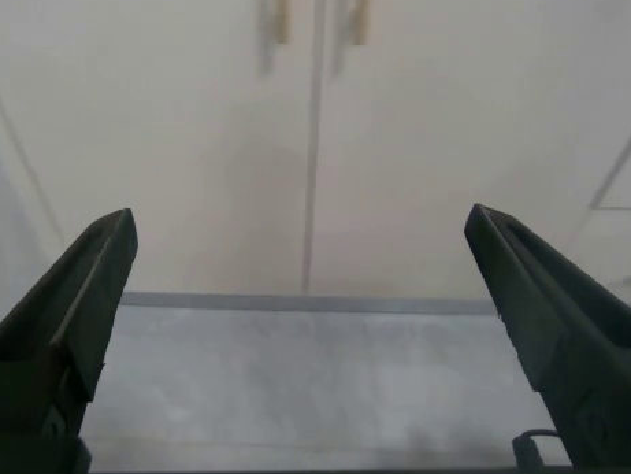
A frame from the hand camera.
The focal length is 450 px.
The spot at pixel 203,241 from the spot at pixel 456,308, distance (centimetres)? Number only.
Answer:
53.5
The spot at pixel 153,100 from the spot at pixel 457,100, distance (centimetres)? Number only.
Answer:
37.2
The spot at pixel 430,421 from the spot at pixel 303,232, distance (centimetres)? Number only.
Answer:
39.4
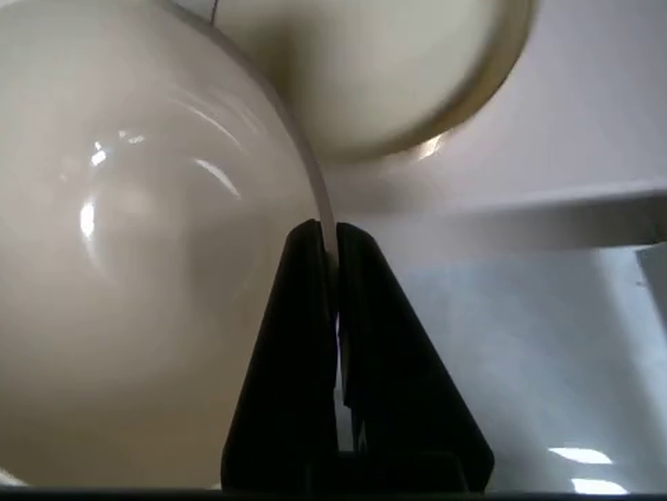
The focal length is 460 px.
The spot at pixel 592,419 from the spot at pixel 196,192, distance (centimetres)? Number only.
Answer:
57.5
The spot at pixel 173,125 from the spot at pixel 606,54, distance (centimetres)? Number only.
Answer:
19.7
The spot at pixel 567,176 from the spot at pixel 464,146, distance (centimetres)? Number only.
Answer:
4.7
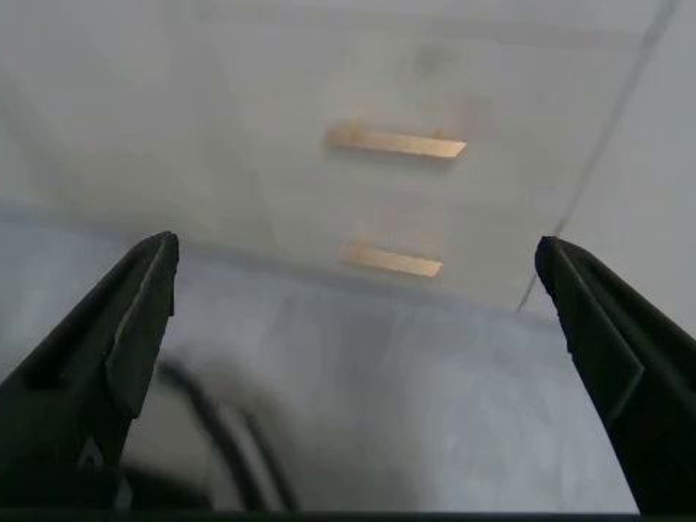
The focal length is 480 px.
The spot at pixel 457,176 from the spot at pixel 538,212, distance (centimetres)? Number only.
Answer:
10.9
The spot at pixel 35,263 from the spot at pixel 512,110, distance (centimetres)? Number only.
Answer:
100.6
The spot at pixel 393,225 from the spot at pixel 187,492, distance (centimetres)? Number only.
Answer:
51.6
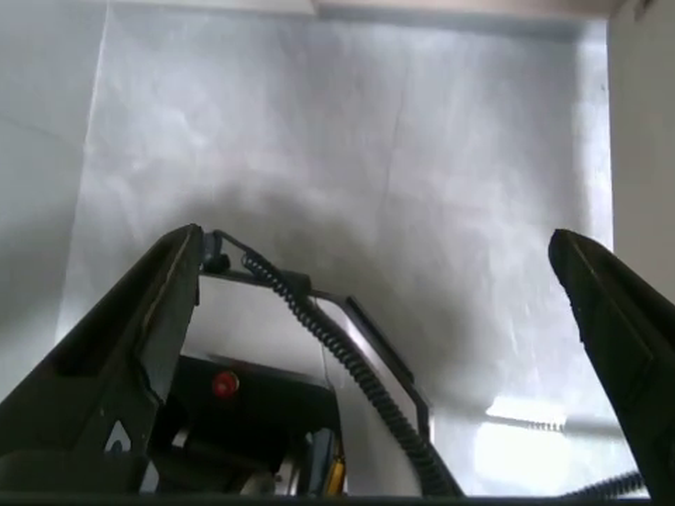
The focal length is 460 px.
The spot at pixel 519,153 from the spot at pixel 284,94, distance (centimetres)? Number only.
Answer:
40.2
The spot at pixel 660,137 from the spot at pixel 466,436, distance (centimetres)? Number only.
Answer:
50.3
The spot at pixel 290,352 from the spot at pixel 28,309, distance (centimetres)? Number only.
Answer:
58.4
